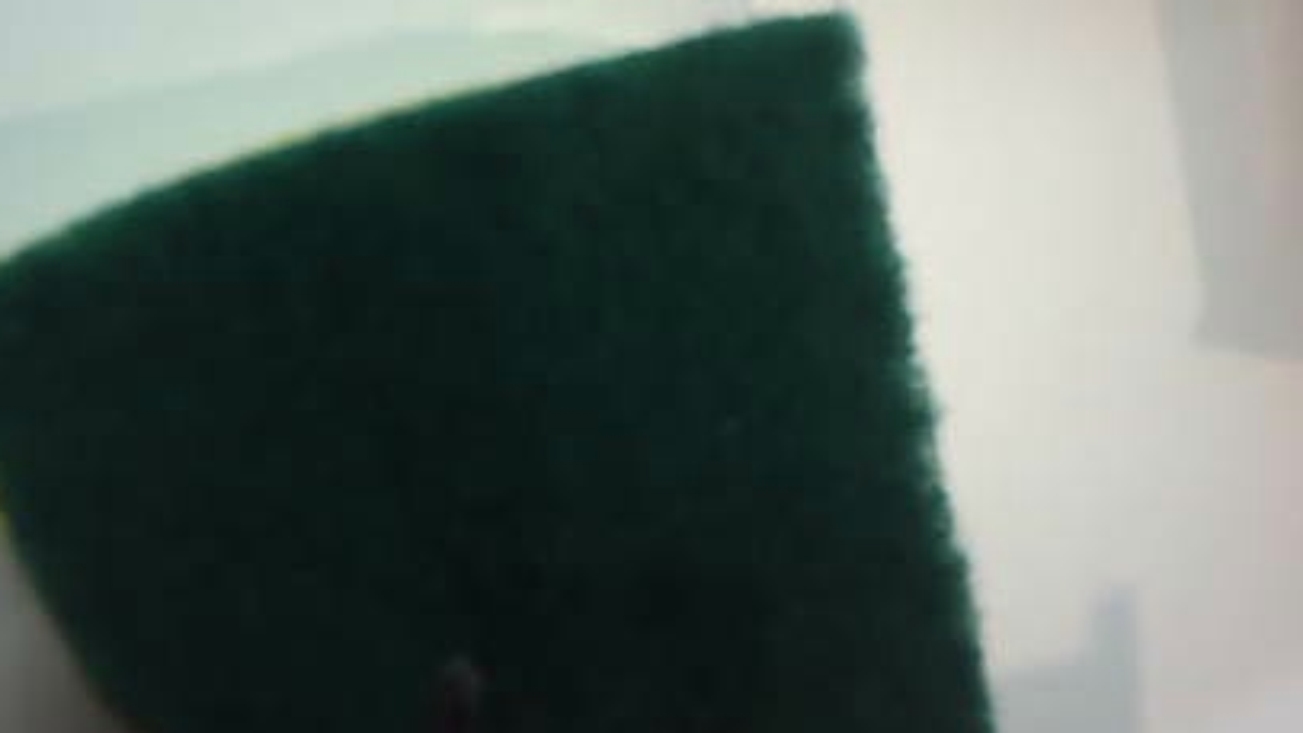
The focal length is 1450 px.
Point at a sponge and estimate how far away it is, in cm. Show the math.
Pixel: (529, 379)
Endpoints: (69, 639), (934, 462)
Size in the image = sqrt((934 - 69)^2 + (639 - 462)^2) = 883 px
Real size ≈ 6.4 cm
Distance from the camera = focal length * real size / size in the image = 1450 * 6.4 / 883 = 10.5 cm
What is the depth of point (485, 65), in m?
0.127
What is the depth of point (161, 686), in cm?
9.7
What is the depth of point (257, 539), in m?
0.092
